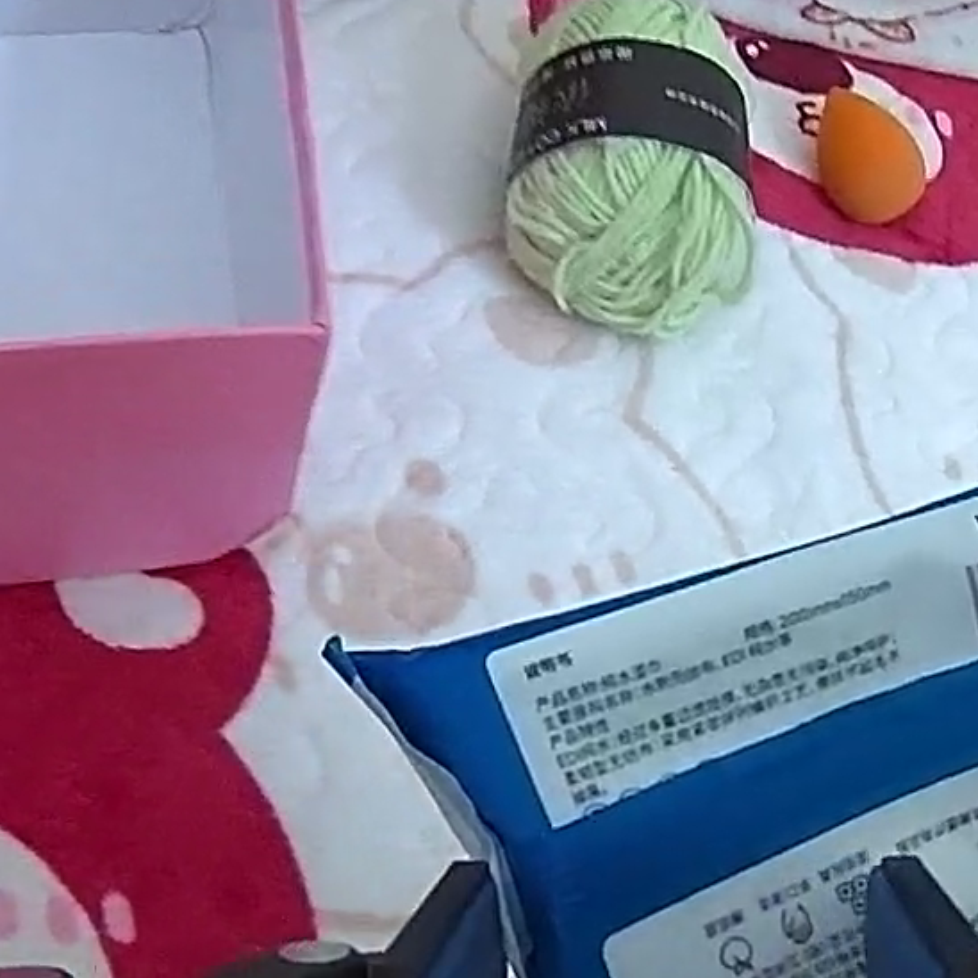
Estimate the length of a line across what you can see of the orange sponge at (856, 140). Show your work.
True span ≈ 5.5 cm
Endpoints: (830, 92), (900, 219)
Apparent span = √((900 − 830)² + (219 − 92)²) = 145 px
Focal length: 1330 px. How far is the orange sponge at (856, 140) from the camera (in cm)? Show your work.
Distance from the camera = focal length × true span / apparent span = 1330 × 5.5 / 145 = 50.4 cm
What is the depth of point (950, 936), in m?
0.12
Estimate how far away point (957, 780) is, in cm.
16.9
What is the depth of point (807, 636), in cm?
16.8
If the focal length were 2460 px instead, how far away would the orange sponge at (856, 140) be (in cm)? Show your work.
Distance from the camera = focal length × true span / apparent span = 2460 × 5.5 / 145 = 93.3 cm
